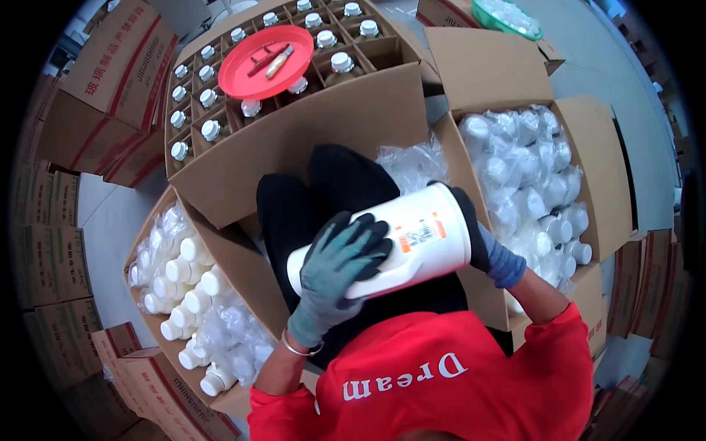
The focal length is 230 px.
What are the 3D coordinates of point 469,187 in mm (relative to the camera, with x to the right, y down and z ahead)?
(313, -86, 550)

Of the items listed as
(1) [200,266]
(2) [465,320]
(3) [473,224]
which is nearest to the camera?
(3) [473,224]

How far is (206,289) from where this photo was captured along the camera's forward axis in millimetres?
551

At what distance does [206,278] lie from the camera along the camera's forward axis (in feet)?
1.836

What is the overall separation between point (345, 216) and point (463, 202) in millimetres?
147

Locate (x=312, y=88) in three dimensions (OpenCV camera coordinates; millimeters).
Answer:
(-96, -298, 444)

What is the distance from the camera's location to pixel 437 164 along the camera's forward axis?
575mm

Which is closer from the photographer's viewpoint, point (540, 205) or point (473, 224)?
point (473, 224)

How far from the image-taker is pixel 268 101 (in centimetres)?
45.0

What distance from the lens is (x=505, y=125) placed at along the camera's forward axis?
0.537 metres

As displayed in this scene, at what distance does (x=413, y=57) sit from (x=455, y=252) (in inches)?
18.38

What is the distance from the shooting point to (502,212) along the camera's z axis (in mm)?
522

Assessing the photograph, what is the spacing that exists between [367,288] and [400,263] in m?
0.047

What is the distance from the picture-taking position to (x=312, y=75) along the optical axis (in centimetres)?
43.1

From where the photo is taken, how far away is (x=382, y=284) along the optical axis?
235 mm

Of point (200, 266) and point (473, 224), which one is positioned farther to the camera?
point (200, 266)

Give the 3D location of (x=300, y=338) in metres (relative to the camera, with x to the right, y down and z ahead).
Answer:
(-0.069, 0.154, 0.256)

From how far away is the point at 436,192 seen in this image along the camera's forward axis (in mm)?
276

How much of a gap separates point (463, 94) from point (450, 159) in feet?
0.778

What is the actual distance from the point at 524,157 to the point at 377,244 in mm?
620

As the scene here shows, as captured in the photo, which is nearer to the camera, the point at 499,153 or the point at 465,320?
the point at 465,320

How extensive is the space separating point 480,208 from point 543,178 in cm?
28.8

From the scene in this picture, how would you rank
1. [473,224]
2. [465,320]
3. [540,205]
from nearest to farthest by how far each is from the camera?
1. [473,224]
2. [465,320]
3. [540,205]
